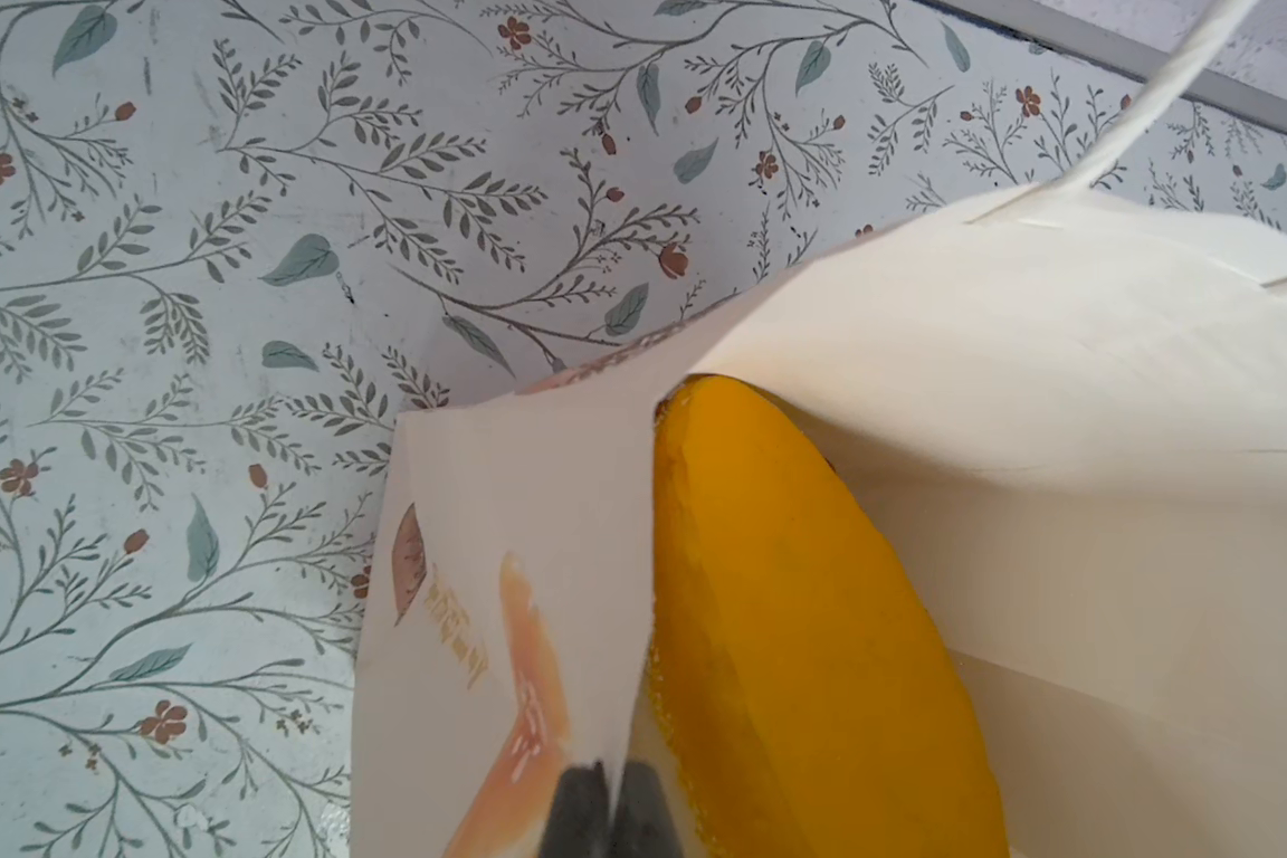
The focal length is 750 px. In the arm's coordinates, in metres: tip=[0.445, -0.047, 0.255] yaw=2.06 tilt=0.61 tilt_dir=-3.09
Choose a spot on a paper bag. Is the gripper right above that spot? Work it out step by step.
Paper bag: pixel (1247, 437)
Going straight down, the gripper lands at: (443, 545)
Error right in the image: about 0.146 m
Error up in the image: about 0.043 m
Image right, in the arm's axes = (cos(yaw), sin(yaw)) = (cos(2.06), sin(2.06)) = (-0.470, 0.883)
Image up, in the arm's axes = (-sin(yaw), cos(yaw)) = (-0.883, -0.470)
Move = error right * image right + error up * image up = 0.146 * (-0.470, 0.883) + 0.043 * (-0.883, -0.470) = (-0.107, 0.109) m
New position = tip + move = (0.445, -0.047) + (-0.107, 0.109) = (0.338, 0.062) m
Distance to move = sqrt((-0.107)^2 + 0.109^2) = 0.153 m
Lined up (within 0.02 m)? 0.153 >= 0.02, so no
